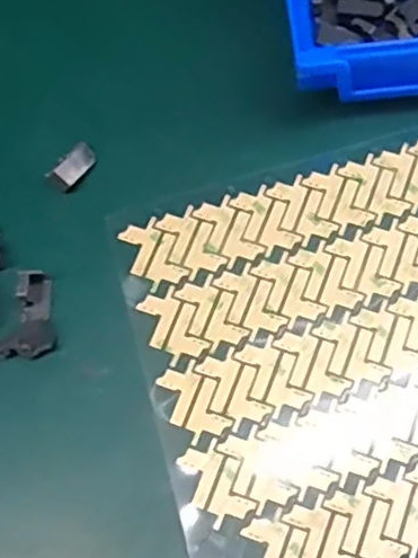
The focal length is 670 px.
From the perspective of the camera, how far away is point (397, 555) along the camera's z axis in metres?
0.236

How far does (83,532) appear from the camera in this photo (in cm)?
26.7

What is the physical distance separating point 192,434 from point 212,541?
43 mm

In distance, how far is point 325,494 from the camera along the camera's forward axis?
25.1 cm

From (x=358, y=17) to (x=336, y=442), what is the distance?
0.193 meters

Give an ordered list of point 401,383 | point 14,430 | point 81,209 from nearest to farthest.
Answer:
point 401,383
point 14,430
point 81,209

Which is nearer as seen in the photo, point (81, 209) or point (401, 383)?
point (401, 383)

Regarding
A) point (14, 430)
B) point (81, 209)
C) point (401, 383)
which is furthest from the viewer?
point (81, 209)

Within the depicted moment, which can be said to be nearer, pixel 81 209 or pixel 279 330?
pixel 279 330

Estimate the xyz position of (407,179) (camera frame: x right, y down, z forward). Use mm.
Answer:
(89, -44, 292)

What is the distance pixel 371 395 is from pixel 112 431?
107 millimetres

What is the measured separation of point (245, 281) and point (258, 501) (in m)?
0.092

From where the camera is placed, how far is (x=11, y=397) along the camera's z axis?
29.2 centimetres

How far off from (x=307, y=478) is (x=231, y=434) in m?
0.035

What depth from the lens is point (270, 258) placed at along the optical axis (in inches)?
11.46

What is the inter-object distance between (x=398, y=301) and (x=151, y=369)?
108 millimetres

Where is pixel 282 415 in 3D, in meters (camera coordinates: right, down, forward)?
(0.030, 0.056, 0.265)

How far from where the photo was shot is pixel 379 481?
24.9cm

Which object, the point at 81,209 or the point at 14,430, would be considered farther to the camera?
the point at 81,209

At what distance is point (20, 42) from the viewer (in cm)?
34.5

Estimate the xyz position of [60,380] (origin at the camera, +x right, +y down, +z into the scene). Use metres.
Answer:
(-0.061, 0.043, 0.291)

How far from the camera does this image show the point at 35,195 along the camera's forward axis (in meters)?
0.321

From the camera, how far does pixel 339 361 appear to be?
0.270 metres
